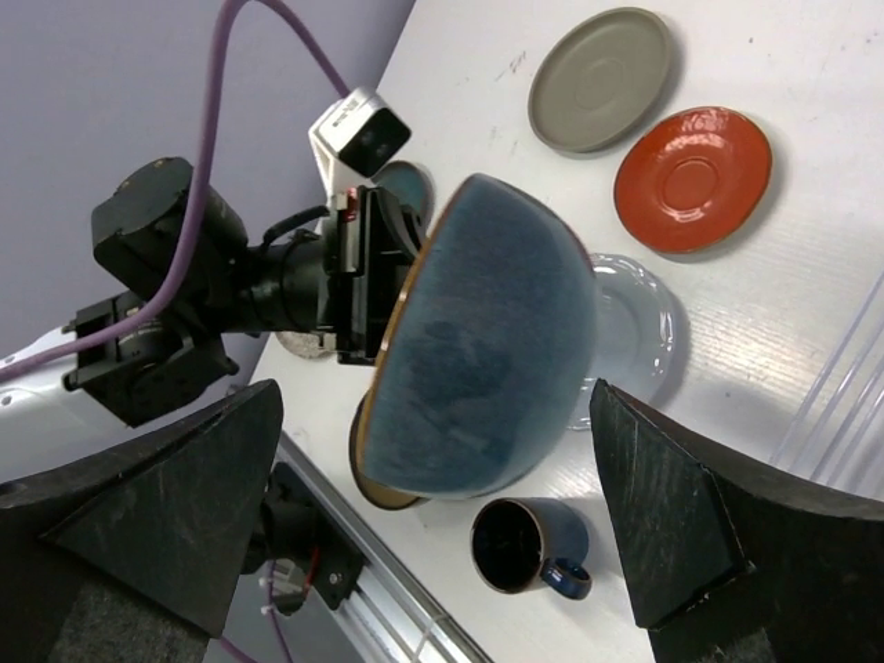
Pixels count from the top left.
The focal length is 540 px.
- For a person standing where the camera is and facing the same way, which hand, right or left, is farther from the dish rack near x=833, y=442?
- Left
- In a horizontally flipped, selfie-style version of this photo, is the dish rack near x=833, y=442 on the right or left?
- Left
